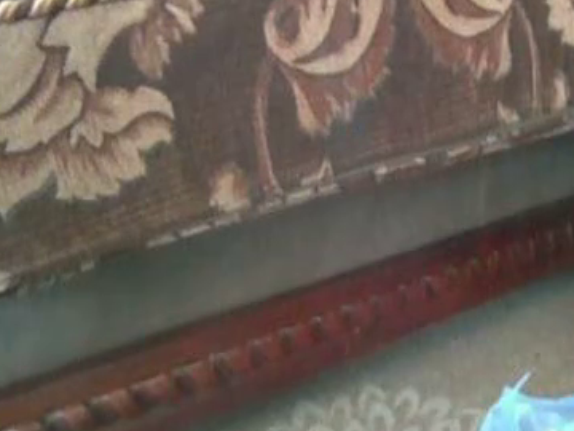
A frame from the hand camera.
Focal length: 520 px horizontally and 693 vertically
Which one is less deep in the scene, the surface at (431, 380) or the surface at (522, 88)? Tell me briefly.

The surface at (522, 88).

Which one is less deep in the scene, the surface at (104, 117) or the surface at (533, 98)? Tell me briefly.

The surface at (104, 117).

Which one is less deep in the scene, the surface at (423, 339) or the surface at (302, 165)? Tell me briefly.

The surface at (302, 165).

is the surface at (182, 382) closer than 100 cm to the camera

Yes

